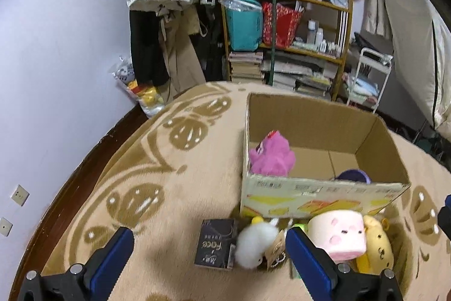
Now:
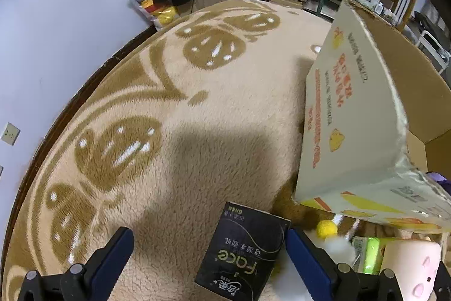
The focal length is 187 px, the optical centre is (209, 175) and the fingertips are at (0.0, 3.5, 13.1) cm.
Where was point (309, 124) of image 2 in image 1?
[244, 173]
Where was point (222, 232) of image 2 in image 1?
[202, 233]
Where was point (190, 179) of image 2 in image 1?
[182, 213]
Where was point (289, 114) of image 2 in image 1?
[234, 169]
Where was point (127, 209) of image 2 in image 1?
[148, 233]
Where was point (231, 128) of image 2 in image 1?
[202, 184]
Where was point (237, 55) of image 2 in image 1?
[203, 137]
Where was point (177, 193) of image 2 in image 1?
[176, 221]
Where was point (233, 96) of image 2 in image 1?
[201, 165]
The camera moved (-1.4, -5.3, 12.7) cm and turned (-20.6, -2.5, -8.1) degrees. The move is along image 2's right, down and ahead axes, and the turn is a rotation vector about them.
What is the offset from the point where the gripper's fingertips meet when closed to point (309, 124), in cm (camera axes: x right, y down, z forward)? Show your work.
Match in image 1: (244, 173)
Lens distortion: too large to triangulate
Depth ≈ 13.7 cm
Right of the camera ≈ 8.3 cm
Down from the camera ≈ -4.3 cm
From the fingertips = (right, down, depth) - fingertips = (8.3, -4.3, 13.7) - (0.0, 3.5, 13.1) = (8.3, -7.8, 0.6) cm
Would closing now pinch that exact spot? no
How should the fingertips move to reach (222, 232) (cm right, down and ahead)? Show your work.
Match in image 1: (202, 233)
Lens distortion: small
Corrected for the turn = (202, 233) rotated by (20.6, 2.5, 8.1) degrees = (207, 163)
Disparity in y = 163 - 232 = -69 px
Pixels from centre = 163 - 175 = -12 px
Depth = (focal length · move down - pixels from centre · move ahead) / disparity = (187 · (-5.3) - (-12) · 12.7) / (-69) = (-991.1 - (-152.4)) / (-69) = -838.7 / (-69) = 12.2 cm
Right of the camera = (x - centre x) · depth / focal length = (222 - 209) · 12.2 / 187 = 0.8 cm
Down from the camera = (y - centre y) · depth / focal length = (232 - 175) · 12.2 / 187 = 3.7 cm
From the fingertips = (right, down, depth) - fingertips = (0.8, 3.7, 12.2) - (0.0, 3.5, 13.1) = (0.8, 0.2, -0.9) cm
Would closing now pinch that exact spot? yes
